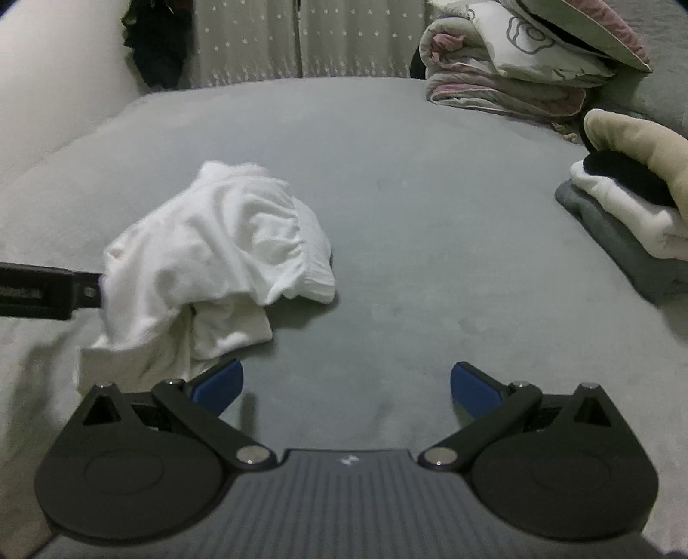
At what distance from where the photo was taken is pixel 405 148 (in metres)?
0.420

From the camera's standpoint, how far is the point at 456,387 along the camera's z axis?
0.120m

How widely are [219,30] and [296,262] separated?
257.2 cm

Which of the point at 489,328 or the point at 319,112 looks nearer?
the point at 489,328

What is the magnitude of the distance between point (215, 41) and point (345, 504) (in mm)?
2707

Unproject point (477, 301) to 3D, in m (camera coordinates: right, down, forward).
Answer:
(0.086, 0.010, 0.200)

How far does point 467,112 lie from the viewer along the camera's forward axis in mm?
663

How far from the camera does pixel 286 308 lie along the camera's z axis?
0.643 feet

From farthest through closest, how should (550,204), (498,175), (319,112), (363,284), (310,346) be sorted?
(319,112) > (498,175) > (550,204) > (363,284) > (310,346)

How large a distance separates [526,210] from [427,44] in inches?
27.13

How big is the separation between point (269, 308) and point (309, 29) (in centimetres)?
234.5

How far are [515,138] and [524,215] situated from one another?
33.1 centimetres

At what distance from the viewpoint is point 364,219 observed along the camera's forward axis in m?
0.274

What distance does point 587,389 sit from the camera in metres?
0.069

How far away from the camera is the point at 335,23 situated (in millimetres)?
1650

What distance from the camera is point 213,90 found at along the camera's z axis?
1047mm

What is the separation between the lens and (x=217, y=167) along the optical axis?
19.7cm

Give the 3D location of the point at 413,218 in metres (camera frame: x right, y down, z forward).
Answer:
(0.059, -0.060, 0.276)

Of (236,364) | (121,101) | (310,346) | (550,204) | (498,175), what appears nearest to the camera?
(236,364)

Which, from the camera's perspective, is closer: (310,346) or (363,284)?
(310,346)

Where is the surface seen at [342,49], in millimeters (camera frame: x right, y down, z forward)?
(-35, -1641, 1782)

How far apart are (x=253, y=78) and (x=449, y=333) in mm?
2492

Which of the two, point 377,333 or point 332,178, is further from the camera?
point 332,178
